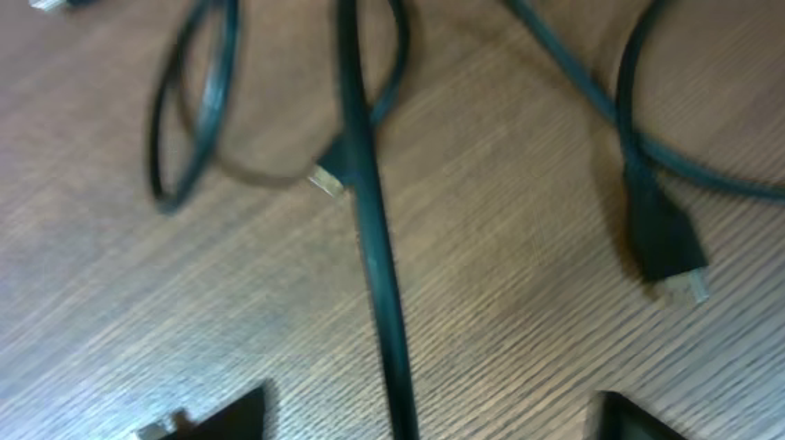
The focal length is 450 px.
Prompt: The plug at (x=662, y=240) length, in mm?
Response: About 47 millimeters.

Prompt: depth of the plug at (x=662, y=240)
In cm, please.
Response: About 15.3 centimeters.

